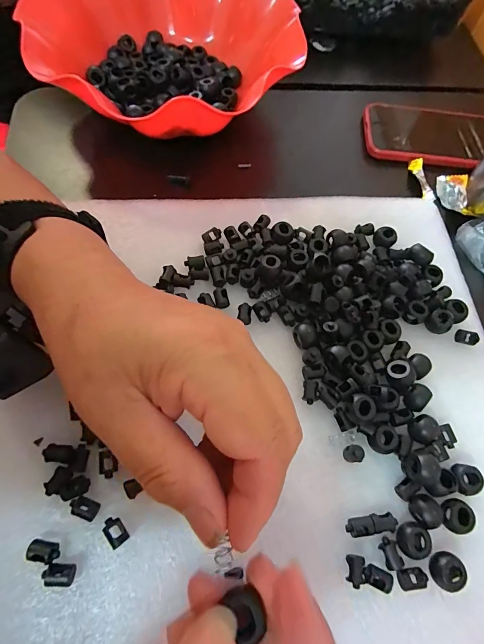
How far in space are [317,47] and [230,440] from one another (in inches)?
18.69

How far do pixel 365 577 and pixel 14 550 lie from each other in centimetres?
18.5

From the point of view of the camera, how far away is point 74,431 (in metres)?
0.211

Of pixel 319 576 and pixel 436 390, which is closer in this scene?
pixel 319 576

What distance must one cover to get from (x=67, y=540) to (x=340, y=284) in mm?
223

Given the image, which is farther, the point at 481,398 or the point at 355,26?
the point at 355,26

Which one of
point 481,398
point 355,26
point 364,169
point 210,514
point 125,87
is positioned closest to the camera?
point 210,514

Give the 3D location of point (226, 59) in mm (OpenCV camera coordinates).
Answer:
(-16, -270, 363)

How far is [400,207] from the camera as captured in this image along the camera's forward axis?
0.302 metres

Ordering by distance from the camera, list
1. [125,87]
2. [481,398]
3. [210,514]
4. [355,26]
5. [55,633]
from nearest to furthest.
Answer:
[210,514] < [55,633] < [481,398] < [125,87] < [355,26]

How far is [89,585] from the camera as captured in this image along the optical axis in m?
0.184

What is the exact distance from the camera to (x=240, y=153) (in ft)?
1.146

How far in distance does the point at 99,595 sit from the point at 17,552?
0.160 feet

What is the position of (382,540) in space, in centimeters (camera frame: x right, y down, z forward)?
(7.9, 12.2, 19.6)

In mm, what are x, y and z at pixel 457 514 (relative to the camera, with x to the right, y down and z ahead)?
(123, 110, 199)

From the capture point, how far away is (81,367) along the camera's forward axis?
127 mm

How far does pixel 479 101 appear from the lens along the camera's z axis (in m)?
0.381

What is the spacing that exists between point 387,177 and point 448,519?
0.293 meters

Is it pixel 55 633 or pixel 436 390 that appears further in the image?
pixel 436 390

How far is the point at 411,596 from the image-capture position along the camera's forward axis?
0.610 ft

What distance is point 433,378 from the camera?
0.786 feet

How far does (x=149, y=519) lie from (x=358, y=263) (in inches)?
8.39

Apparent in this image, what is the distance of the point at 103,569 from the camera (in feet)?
0.613
